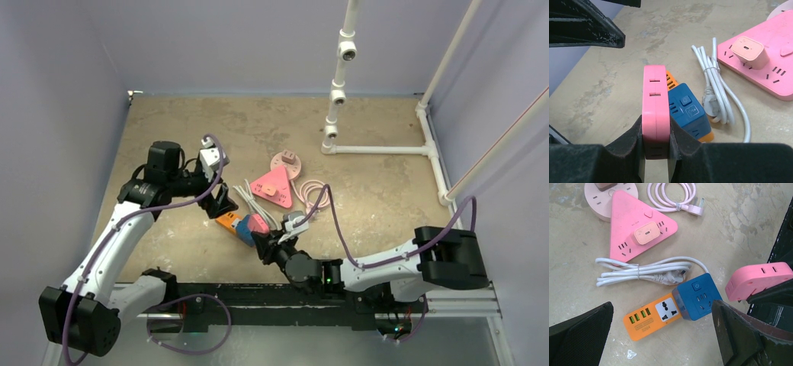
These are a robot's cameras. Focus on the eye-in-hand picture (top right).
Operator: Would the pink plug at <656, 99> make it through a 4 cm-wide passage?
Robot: yes
